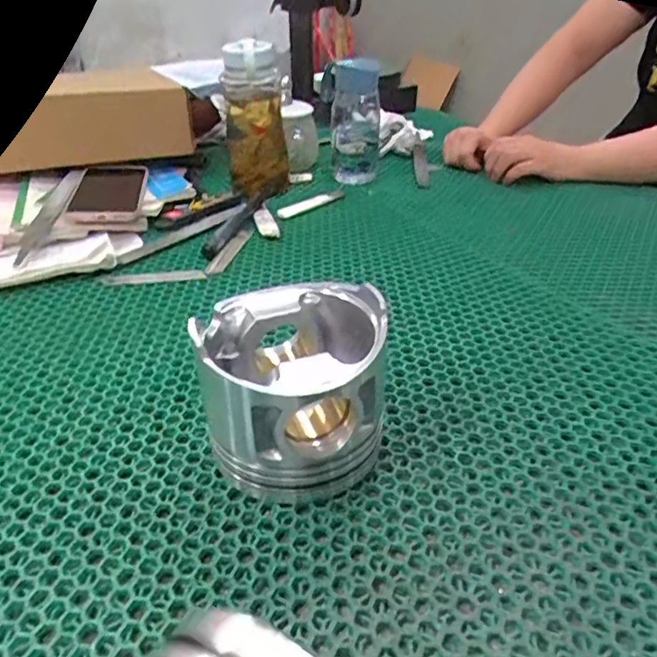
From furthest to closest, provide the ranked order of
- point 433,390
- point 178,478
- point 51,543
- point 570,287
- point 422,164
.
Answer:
point 422,164, point 570,287, point 433,390, point 178,478, point 51,543

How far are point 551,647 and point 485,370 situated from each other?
20.6 cm

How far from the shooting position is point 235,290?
0.551m

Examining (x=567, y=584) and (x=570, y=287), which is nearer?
(x=567, y=584)

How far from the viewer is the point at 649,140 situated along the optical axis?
730mm

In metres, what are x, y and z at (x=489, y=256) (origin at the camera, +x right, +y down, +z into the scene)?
(0.169, -0.075, 0.599)

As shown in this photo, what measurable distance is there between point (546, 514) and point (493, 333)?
0.185 meters

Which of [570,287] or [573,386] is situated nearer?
[573,386]

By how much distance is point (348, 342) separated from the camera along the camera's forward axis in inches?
14.78

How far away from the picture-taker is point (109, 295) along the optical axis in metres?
0.538

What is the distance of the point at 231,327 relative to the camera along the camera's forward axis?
14.15 inches

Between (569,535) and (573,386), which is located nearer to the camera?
(569,535)

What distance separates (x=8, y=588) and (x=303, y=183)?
607 mm

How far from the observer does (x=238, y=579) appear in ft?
0.991

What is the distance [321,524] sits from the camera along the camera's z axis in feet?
1.080

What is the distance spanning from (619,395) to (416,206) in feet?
1.237

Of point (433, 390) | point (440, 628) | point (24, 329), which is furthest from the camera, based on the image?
point (24, 329)

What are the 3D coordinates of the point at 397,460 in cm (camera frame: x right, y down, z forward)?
(4.4, 8.5, 36.7)

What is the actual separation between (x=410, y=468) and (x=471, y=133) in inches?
22.73

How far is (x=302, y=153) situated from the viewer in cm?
78.9

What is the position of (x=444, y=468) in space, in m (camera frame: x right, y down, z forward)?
(0.074, 0.089, 0.362)

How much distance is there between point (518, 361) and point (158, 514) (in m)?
0.287

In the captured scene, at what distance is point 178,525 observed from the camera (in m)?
0.330
